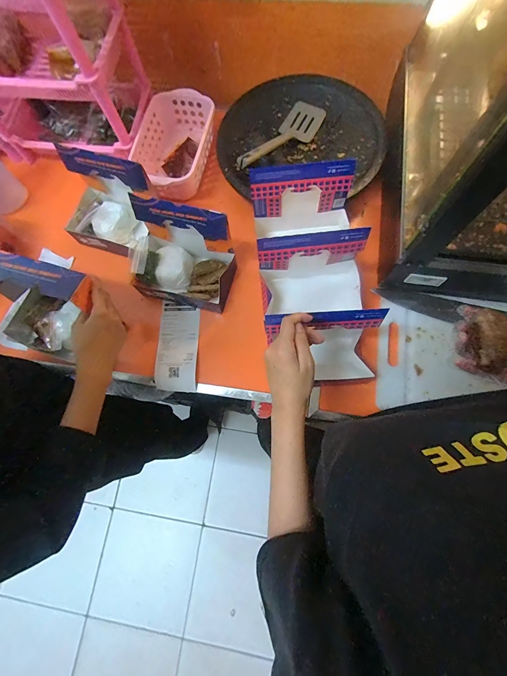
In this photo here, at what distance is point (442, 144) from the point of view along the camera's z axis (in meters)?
0.483

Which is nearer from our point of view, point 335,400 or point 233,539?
point 335,400

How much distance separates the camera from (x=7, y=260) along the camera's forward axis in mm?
487

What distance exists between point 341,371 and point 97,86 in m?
0.674

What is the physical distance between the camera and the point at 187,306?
0.617 m

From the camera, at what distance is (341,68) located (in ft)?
2.583

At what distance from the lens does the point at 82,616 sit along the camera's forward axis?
49.78 inches

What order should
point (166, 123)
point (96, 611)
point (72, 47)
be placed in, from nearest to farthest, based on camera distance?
point (72, 47)
point (166, 123)
point (96, 611)

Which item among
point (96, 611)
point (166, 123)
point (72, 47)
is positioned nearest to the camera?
point (72, 47)

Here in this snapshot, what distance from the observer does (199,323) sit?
1.981 ft

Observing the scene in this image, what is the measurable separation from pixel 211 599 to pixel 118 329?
135.0cm

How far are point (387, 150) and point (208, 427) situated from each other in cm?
118.5

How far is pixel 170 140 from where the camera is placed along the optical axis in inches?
28.91

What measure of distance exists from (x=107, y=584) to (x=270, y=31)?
6.515 feet

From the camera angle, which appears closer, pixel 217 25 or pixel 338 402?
pixel 338 402

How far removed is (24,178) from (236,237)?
535mm

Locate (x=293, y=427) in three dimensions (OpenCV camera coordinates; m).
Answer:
(0.050, 0.113, 0.381)

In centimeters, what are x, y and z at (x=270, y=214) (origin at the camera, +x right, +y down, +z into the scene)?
(3.3, -24.2, 59.2)

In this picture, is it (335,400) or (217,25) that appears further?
(217,25)

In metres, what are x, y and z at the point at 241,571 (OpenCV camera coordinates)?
(-0.050, 0.993, 1.286)

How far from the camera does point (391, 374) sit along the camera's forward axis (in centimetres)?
55.1

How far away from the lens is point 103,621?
1254 mm

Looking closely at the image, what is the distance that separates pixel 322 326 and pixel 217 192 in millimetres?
429
